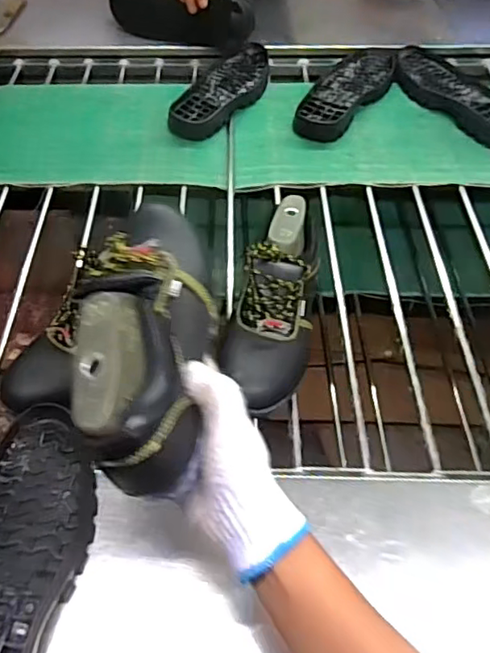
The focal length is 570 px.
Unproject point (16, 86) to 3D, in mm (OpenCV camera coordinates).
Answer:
(-428, -450, 973)

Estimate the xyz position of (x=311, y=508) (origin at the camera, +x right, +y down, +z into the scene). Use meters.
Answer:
(0.057, 0.163, 0.558)

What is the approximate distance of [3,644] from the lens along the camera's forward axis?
1.515ft

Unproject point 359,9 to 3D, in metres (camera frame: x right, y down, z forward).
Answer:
(0.260, -0.730, 1.254)

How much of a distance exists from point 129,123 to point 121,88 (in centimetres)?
9.8

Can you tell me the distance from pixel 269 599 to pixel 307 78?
0.902m

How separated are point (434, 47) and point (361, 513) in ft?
3.070

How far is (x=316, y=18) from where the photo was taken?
1.302 m

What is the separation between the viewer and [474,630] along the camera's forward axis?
1.724 feet

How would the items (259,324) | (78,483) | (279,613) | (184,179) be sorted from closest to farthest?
1. (279,613)
2. (78,483)
3. (259,324)
4. (184,179)

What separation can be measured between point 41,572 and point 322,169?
2.161 ft

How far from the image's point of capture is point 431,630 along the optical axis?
520 millimetres

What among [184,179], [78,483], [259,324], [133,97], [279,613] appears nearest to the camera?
[279,613]

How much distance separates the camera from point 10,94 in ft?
3.157

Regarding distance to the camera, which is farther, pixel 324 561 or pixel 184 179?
pixel 184 179

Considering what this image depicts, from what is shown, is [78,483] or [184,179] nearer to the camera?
[78,483]

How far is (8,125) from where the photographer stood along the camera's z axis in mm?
925

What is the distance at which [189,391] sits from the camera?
41.7cm

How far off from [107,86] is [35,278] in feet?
1.276

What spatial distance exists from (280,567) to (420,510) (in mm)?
208

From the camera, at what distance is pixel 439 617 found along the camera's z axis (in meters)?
0.527

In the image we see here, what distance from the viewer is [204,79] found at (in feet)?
3.256

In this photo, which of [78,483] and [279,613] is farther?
[78,483]
